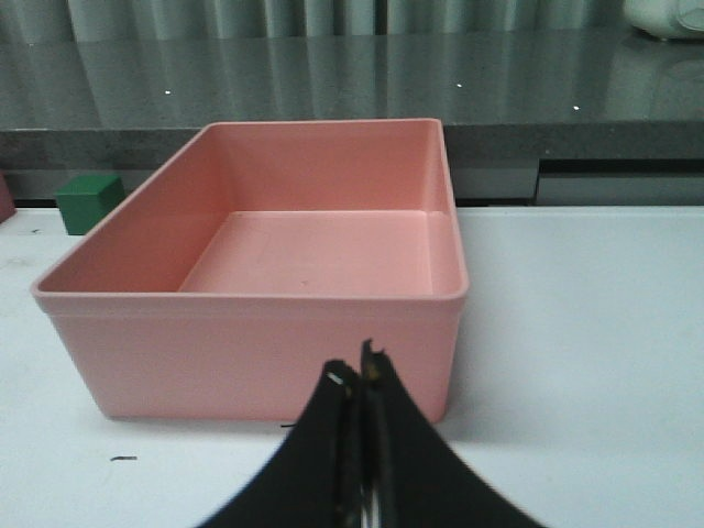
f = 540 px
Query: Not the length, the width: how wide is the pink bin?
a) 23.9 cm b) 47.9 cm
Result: a
